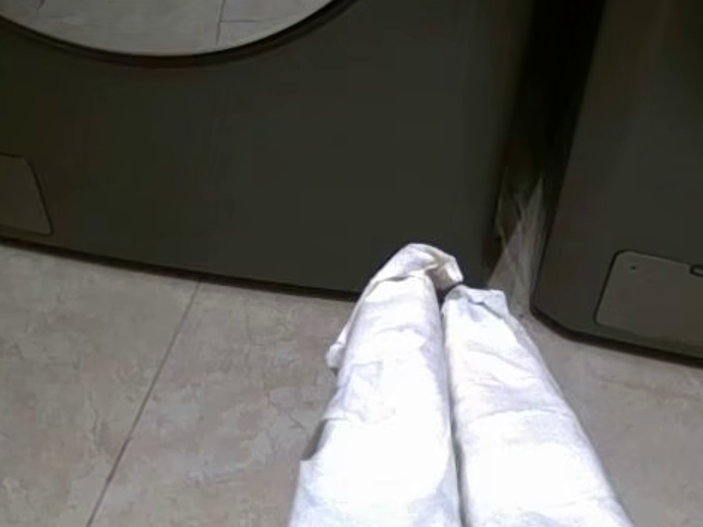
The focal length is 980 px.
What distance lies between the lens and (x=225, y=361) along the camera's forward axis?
106.6 cm

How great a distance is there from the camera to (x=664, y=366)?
1.057 metres

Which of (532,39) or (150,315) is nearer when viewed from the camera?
(532,39)

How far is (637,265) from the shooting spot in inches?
38.00

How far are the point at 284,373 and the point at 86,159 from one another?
12.00 inches

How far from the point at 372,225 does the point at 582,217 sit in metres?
0.212

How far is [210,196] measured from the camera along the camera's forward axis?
3.384 ft

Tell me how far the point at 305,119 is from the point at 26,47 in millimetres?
268

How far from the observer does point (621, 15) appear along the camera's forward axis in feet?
2.634

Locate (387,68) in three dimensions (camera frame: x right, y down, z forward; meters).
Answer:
(0.030, -0.169, 0.875)

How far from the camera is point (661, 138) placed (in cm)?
85.4

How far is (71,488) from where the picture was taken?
958 mm

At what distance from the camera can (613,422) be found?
3.308 ft

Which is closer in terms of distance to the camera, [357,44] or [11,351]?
[357,44]

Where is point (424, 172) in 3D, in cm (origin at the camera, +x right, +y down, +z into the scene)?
(6.9, -8.6, 95.9)

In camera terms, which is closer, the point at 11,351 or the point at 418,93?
the point at 418,93

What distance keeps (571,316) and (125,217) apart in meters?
0.496

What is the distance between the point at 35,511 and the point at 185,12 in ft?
1.616

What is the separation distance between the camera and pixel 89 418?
1.016 metres

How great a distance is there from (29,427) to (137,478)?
135 millimetres

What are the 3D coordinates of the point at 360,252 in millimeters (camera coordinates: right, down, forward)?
(8, -11, 1052)
